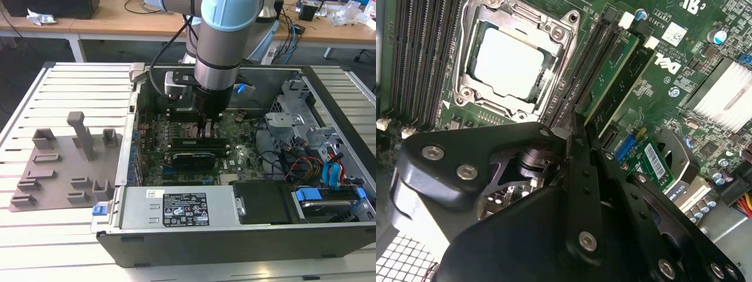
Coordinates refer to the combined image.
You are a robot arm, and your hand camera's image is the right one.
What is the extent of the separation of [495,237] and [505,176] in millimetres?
44

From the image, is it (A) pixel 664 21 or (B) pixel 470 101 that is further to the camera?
(B) pixel 470 101

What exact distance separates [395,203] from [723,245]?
261 millimetres

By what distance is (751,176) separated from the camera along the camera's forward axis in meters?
0.197

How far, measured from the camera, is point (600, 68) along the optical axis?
0.170m

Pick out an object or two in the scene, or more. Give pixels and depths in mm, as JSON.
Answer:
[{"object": "memory stick", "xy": [611, 79], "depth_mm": 154}]

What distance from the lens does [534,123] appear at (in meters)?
0.122

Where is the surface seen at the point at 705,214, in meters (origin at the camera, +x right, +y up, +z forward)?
(0.150, -0.080, 0.243)

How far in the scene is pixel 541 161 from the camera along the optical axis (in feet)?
0.381

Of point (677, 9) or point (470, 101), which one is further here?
point (470, 101)

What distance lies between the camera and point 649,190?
11.5 centimetres

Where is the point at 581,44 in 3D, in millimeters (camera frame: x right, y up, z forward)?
(13, 66, 162)

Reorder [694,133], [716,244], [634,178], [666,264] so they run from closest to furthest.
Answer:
[666,264] → [634,178] → [694,133] → [716,244]

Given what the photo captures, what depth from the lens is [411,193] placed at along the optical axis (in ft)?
0.230

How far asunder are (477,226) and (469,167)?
2.0 centimetres

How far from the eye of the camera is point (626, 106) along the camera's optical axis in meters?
0.187

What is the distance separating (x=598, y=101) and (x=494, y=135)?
8.6 centimetres

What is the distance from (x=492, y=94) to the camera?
18.0 centimetres
